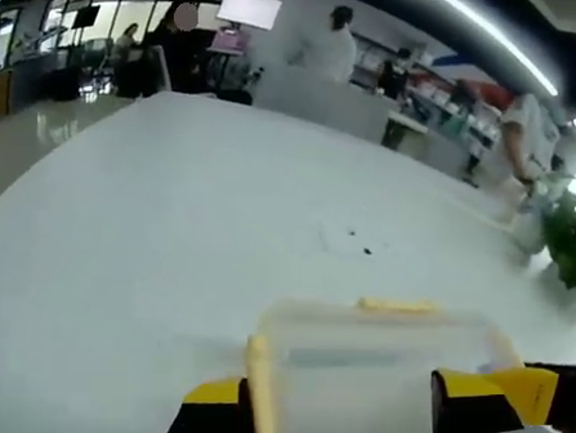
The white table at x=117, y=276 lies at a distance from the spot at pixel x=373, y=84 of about 479.0 centimetres.
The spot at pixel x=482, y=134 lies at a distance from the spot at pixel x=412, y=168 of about 455.8 centimetres.
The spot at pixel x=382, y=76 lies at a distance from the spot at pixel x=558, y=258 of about 366.6 centimetres.
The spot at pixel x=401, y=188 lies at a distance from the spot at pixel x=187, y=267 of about 48.0 centimetres.
